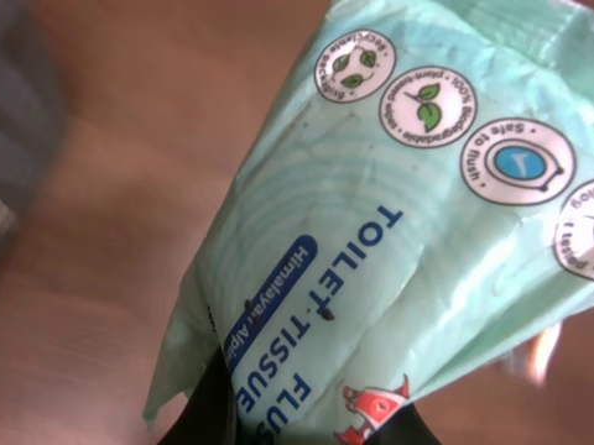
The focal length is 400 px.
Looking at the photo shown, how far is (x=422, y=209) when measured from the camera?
75 mm

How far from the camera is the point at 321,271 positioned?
0.249 ft

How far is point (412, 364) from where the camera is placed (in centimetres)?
6.9

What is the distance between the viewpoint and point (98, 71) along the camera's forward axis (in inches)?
16.58

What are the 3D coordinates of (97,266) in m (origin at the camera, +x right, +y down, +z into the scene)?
(-0.204, 0.045, 0.404)

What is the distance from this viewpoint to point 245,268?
0.275 feet

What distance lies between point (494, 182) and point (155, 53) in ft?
1.48

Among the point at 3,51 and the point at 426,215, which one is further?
the point at 3,51

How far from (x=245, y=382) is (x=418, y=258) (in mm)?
40

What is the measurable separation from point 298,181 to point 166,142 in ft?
1.27

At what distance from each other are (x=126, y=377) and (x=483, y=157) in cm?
42.1

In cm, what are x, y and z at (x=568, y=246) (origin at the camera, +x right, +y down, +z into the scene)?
(5.0, 0.4, 7.5)

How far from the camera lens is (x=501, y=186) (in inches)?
2.98

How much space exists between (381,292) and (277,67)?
44.7 cm

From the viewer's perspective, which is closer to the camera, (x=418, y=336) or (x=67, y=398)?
(x=418, y=336)

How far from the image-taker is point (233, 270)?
8.6 centimetres

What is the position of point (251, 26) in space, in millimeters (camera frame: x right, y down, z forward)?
(-54, -233, 475)

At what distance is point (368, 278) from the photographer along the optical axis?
0.07 m

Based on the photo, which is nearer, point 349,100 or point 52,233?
point 349,100

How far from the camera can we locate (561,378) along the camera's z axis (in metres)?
0.56

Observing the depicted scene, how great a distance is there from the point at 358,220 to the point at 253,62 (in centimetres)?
44.0
